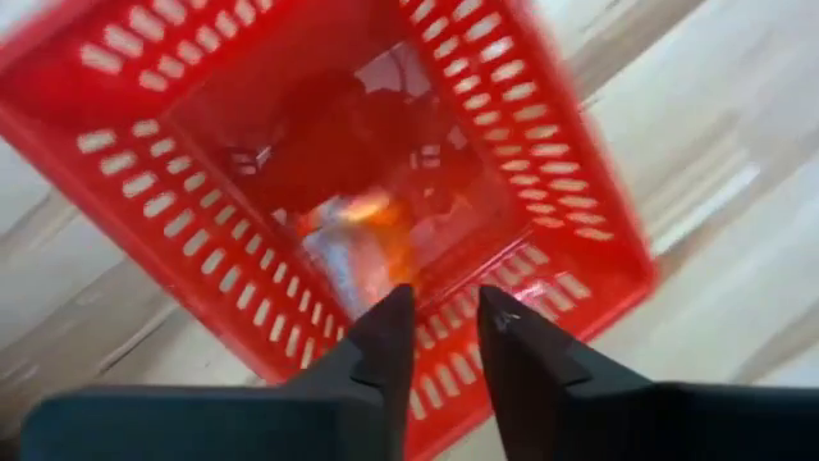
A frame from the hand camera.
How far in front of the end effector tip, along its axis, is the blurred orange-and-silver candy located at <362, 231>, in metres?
About 0.053 metres, forward only.

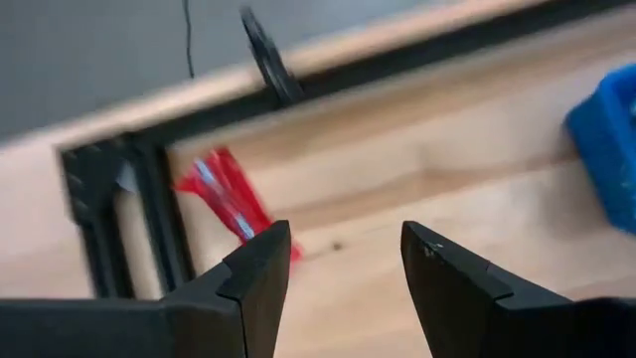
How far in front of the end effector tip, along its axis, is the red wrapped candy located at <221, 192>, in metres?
About 0.129 metres, forward only.

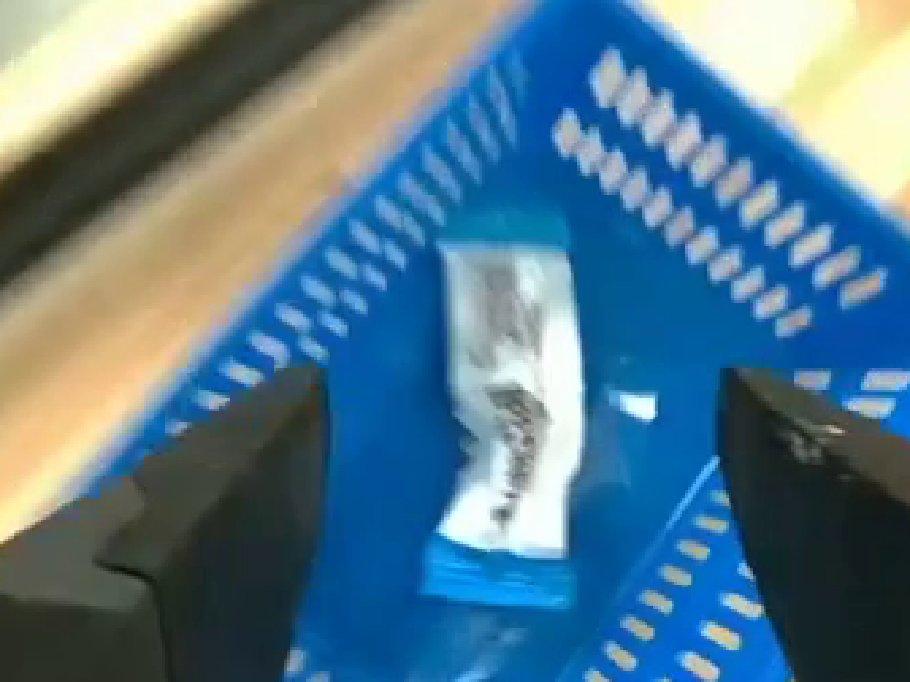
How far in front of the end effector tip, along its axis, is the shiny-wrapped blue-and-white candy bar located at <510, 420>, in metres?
About 0.080 metres, forward only.

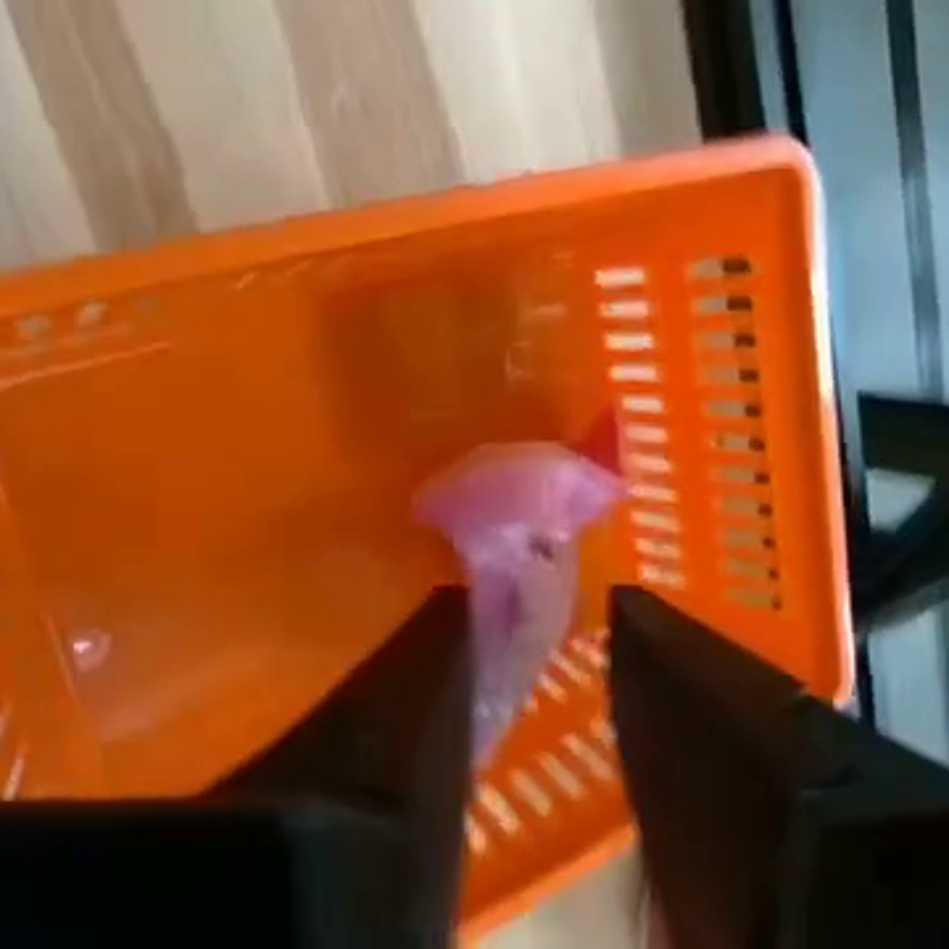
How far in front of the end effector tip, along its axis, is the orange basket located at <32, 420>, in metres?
About 0.043 metres, forward only.

